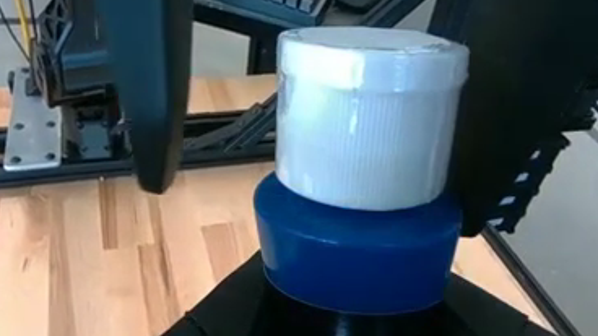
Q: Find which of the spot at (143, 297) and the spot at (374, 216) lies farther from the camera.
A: the spot at (143, 297)
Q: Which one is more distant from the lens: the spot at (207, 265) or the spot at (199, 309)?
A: the spot at (207, 265)
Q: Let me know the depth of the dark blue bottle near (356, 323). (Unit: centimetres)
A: 7 centimeters
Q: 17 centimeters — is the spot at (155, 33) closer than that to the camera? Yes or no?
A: yes
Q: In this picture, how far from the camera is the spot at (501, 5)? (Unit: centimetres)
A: 8 centimeters
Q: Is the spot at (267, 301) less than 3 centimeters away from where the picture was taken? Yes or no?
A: no
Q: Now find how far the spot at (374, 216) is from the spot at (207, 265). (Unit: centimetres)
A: 40 centimeters
